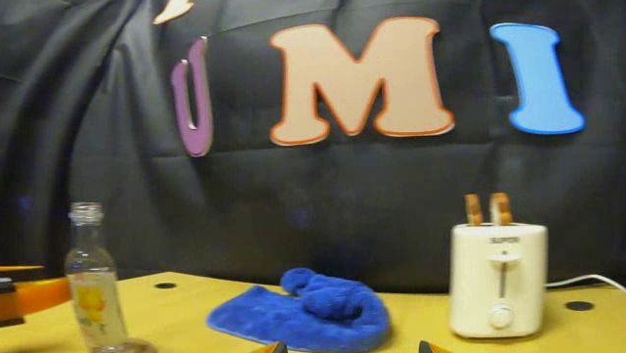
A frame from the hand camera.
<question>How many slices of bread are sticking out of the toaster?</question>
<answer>Two</answer>
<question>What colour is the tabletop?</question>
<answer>Yellow</answer>
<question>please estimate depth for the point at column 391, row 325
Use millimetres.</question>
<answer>457 millimeters.</answer>
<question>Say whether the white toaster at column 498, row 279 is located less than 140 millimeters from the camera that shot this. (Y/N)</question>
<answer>N.</answer>
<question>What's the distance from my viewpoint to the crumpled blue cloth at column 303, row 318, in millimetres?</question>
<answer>462 millimeters.</answer>
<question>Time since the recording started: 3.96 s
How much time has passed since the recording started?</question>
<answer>3.96 seconds have passed since the recording started.</answer>
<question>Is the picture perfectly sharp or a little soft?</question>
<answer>A little soft</answer>
